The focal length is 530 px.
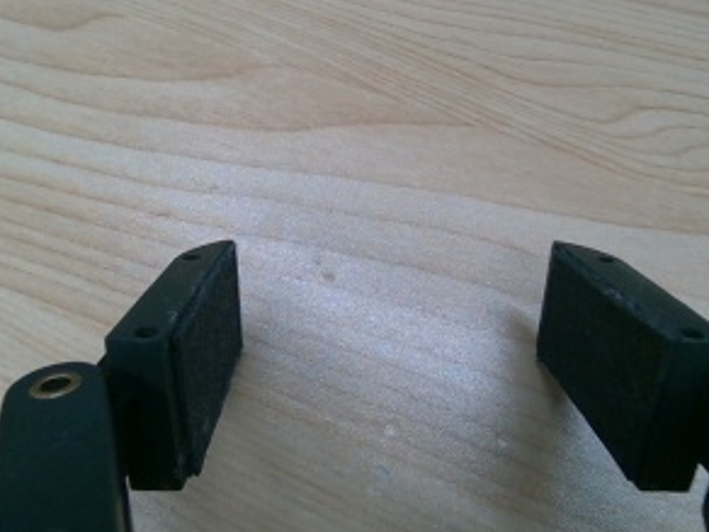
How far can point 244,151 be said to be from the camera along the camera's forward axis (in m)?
0.134

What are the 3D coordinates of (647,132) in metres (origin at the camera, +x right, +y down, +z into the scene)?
(0.076, -0.035, 0.137)

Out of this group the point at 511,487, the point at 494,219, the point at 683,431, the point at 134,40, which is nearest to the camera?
the point at 683,431

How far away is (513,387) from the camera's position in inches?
4.28

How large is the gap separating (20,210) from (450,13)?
5.09 inches

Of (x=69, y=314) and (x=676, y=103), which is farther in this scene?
(x=676, y=103)

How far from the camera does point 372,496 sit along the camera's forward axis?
9.9 centimetres

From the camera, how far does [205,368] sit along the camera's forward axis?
0.076 m

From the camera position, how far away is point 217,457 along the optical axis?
0.102 metres

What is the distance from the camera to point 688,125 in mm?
139

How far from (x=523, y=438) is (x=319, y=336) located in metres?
0.046

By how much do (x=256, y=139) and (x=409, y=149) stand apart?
0.039m

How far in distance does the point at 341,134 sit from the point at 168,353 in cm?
8.7

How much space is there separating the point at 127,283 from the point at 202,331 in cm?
5.3

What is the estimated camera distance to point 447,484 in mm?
100

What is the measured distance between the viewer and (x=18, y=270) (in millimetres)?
119

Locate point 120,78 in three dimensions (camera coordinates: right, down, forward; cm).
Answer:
(-6.5, -5.2, 14.5)

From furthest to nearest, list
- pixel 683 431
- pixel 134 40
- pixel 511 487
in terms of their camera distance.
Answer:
pixel 134 40
pixel 511 487
pixel 683 431

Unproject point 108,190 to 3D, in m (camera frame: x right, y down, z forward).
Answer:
(-0.061, -0.019, 0.129)

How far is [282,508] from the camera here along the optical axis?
0.098 m

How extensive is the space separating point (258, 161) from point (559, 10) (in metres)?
0.102

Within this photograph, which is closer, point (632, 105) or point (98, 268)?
point (98, 268)

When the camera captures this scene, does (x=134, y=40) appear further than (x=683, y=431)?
Yes
